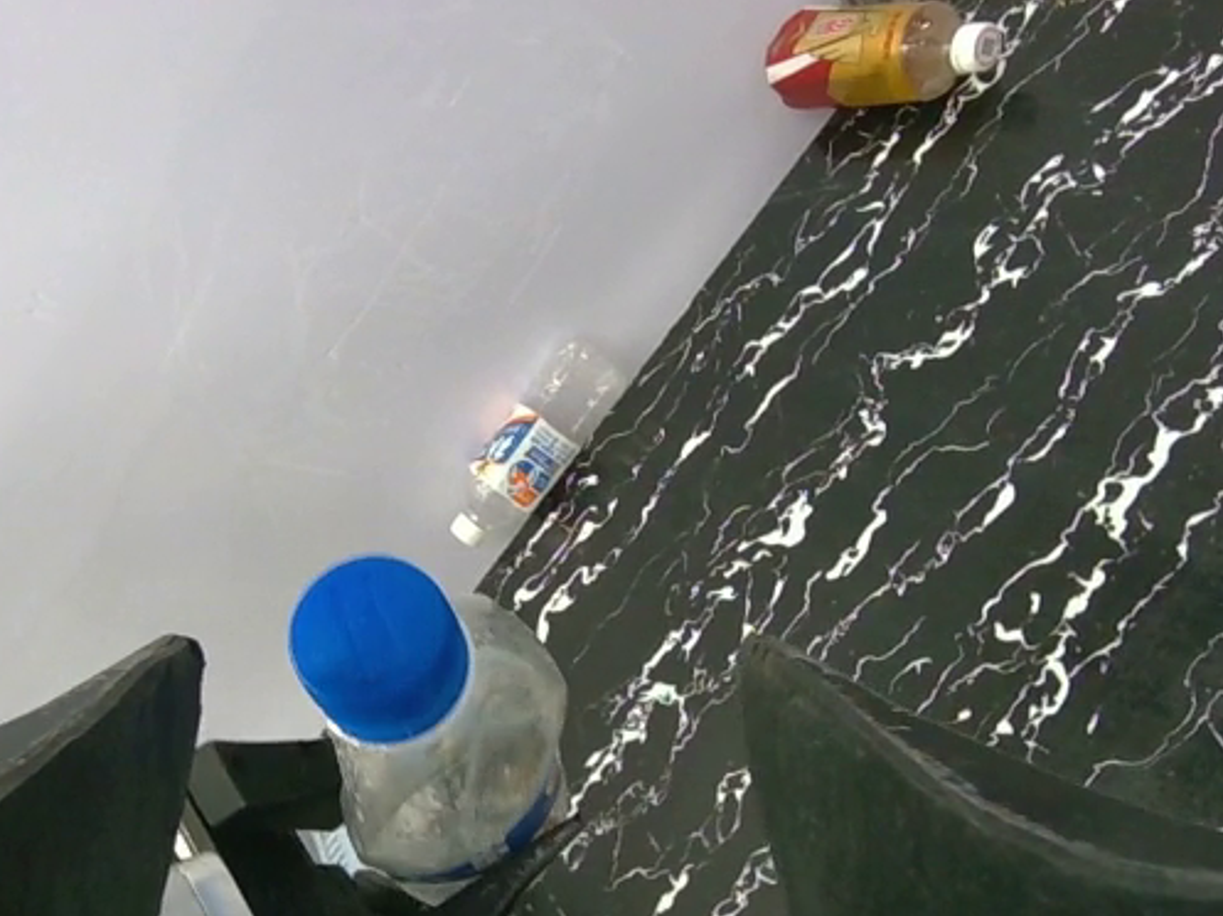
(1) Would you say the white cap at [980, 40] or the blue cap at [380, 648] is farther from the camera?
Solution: The white cap.
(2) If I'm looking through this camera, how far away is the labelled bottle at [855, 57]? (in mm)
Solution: About 700 millimeters.
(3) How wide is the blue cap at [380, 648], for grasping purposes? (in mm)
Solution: About 30 millimeters.
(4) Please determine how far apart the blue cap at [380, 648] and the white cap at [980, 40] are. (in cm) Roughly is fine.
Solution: About 69 centimeters.
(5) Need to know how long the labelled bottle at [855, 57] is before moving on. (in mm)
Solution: About 183 millimeters.
